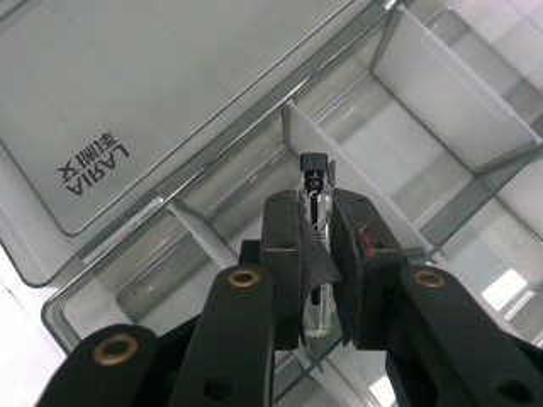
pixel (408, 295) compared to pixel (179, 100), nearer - pixel (408, 295)
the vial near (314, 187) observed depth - 0.113 m
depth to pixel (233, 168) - 0.152 m
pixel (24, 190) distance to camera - 0.156 m
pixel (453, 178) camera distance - 0.149 m
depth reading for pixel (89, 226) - 0.131 m
